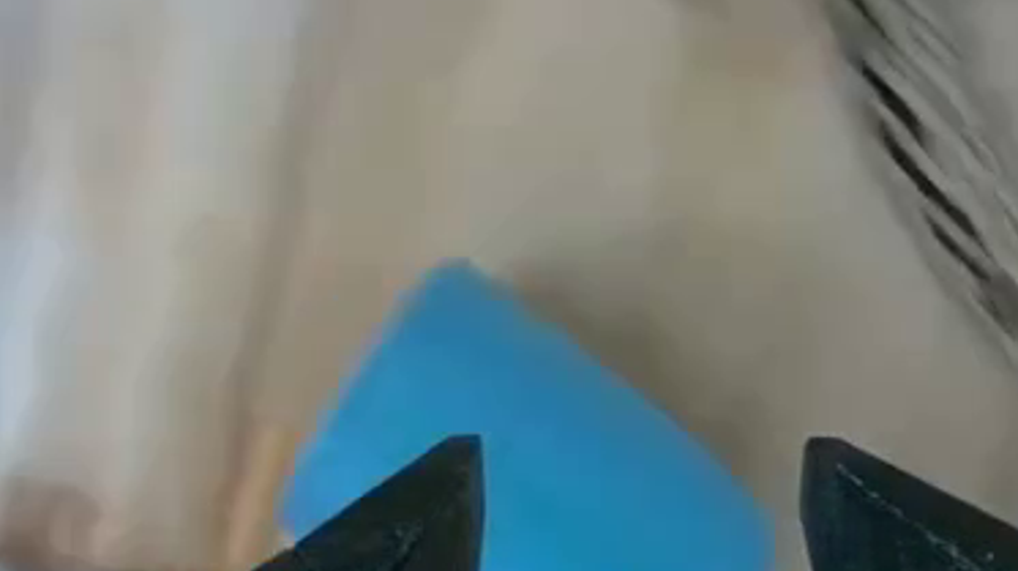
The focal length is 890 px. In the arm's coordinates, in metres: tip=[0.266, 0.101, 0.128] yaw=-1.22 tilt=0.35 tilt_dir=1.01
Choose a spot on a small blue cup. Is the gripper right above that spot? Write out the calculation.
Small blue cup: at (533, 490)
Spot straight below the gripper: (714, 354)
Offset right in the image ≈ -0.034 m
Offset up in the image ≈ -0.024 m
Image right, in the arm's axes = (cos(yaw), sin(yaw)) = (cos(-1.22), sin(-1.22)) = (0.344, -0.939)
Image up, in the arm's axes = (-sin(yaw), cos(yaw)) = (0.939, 0.344)
Move = offset right × image right + offset up × image up = -0.034 × (0.344, -0.939) + (-0.024) × (0.939, 0.344) = (-0.034, 0.024) m
Goal = tip + move = (0.266, 0.101) + (-0.034, 0.024) = (0.232, 0.125) m
Distance to move = √((-0.034)² + 0.024²) = 0.042 m
Lined up (within 0.02 m)? 0.042 ≥ 0.02, so no
